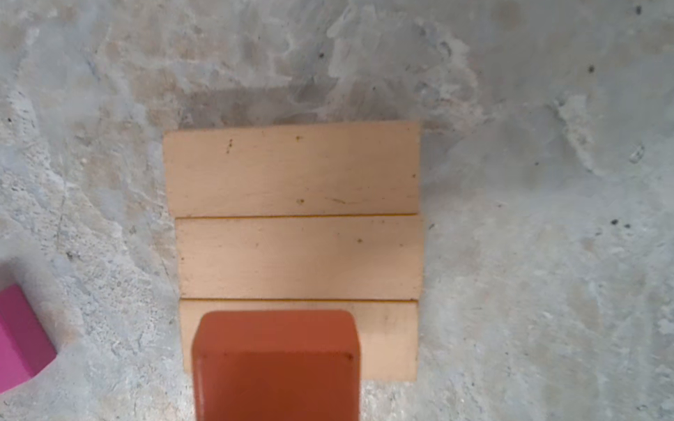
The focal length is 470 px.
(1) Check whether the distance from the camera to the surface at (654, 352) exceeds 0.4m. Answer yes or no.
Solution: no
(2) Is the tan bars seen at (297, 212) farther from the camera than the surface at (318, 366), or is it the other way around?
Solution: The tan bars seen at (297, 212) sits farther back.
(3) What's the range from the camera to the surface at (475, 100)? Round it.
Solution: The surface at (475, 100) sits about 0.15m away.
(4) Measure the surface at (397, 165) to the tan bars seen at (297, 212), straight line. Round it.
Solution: I'd say 0.03m.
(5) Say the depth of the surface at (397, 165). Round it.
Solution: Around 0.14m.
